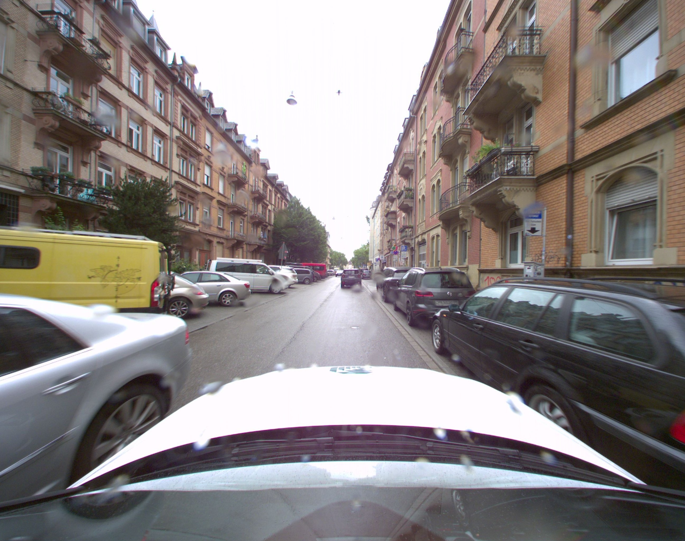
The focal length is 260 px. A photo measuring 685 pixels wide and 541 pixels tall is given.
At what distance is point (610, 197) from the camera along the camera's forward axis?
578 centimetres

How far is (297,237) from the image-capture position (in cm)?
4005

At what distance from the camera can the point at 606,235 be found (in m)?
5.92

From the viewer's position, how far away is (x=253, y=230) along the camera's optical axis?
37168 mm

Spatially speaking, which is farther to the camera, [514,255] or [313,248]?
[313,248]

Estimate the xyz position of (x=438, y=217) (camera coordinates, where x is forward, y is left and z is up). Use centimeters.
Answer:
(1459, -517, 292)

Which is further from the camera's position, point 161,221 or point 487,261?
point 161,221

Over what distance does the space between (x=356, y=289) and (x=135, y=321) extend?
1806 centimetres

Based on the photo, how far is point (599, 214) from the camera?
5.97 meters

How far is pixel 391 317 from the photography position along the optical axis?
26.9ft

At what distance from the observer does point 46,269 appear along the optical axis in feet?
14.3

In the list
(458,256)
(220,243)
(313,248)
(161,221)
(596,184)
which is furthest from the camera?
(313,248)

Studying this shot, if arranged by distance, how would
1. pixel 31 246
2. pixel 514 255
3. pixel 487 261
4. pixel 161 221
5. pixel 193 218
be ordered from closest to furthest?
pixel 31 246 < pixel 514 255 < pixel 487 261 < pixel 161 221 < pixel 193 218

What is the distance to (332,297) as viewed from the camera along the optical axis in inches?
562

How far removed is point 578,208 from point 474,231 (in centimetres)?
513

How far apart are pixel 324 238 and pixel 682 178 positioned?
1972 inches

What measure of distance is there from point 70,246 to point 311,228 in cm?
3864

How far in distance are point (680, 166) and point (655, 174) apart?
0.37 metres

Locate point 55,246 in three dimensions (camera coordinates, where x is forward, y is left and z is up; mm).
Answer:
(4445, 5060, 392)

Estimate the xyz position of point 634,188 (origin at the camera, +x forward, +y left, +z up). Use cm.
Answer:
(532, -596, 165)

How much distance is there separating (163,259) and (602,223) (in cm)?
983

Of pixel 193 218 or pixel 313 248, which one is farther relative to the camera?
pixel 313 248

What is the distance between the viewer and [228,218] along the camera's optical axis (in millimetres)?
29752
